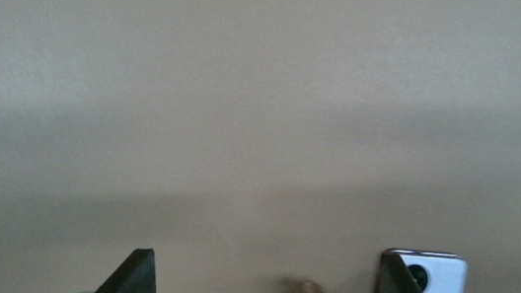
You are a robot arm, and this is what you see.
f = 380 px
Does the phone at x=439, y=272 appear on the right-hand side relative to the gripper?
yes

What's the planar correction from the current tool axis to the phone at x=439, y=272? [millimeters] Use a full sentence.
The alignment correction needed for the phone at x=439, y=272 in gripper coordinates is 142 mm to the right and 79 mm down.

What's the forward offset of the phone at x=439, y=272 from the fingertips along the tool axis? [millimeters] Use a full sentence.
Counting only the direction the gripper points, the phone at x=439, y=272 is ahead of the jaw tips by 169 mm.

